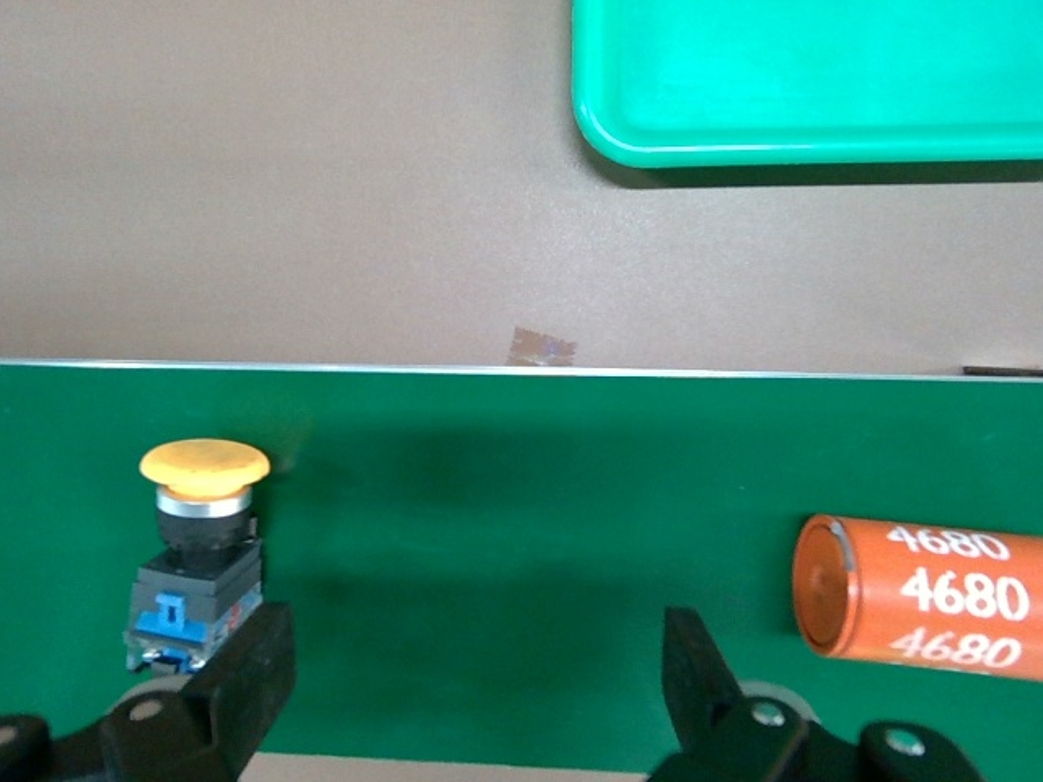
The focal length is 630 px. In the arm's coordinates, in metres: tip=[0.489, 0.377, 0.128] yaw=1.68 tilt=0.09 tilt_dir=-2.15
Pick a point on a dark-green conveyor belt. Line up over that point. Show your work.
Dark-green conveyor belt: at (489, 538)
Going straight down, the gripper lands at: (506, 549)
Error right in the picture ≈ -0.007 m
Error up in the picture ≈ 0.004 m
Picture right, in the arm's axes = (cos(yaw), sin(yaw)) = (cos(1.68), sin(1.68)) = (-0.109, 0.994)
Picture up, in the arm's axes = (-sin(yaw), cos(yaw)) = (-0.994, -0.109)
Move = error right · picture right + error up · picture up = -0.007 · (-0.109, 0.994) + 0.004 · (-0.994, -0.109) = (-0.003, -0.007) m
New position = tip + move = (0.489, 0.377) + (-0.003, -0.007) = (0.486, 0.370) m
Length of the move = √((-0.003)² + (-0.007)²) = 0.008 m
Lined up to begin with (within 0.02 m)? 0.008 < 0.02, so yes
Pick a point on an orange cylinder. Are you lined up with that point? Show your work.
Orange cylinder: at (921, 590)
Going straight down, the gripper lands at: (506, 549)
Error right in the picture ≈ 0.126 m
Error up in the picture ≈ -0.003 m
Picture right, in the arm's axes = (cos(yaw), sin(yaw)) = (cos(1.68), sin(1.68)) = (-0.109, 0.994)
Picture up, in the arm's axes = (-sin(yaw), cos(yaw)) = (-0.994, -0.109)
Move = error right · picture right + error up · picture up = 0.126 · (-0.109, 0.994) + (-0.003) · (-0.994, -0.109) = (-0.011, 0.126) m
New position = tip + move = (0.489, 0.377) + (-0.011, 0.126) = (0.478, 0.503) m
Length of the move = √((-0.011)² + 0.126²) = 0.126 m
Lined up (within 0.02 m)? 0.126 ≥ 0.02, so no
